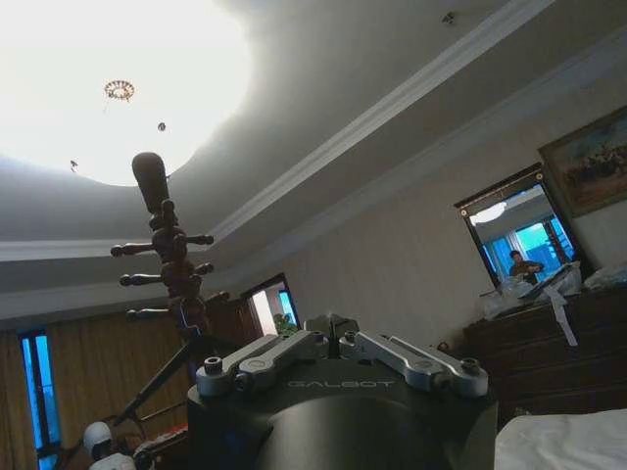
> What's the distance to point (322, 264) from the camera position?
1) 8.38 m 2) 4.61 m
2) 4.61 m
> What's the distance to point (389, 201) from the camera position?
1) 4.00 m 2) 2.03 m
1) 4.00 m
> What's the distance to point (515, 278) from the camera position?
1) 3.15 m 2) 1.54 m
1) 3.15 m
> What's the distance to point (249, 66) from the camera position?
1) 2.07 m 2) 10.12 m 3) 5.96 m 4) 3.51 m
1) 2.07 m
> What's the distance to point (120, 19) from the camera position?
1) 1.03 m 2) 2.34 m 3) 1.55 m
3) 1.55 m
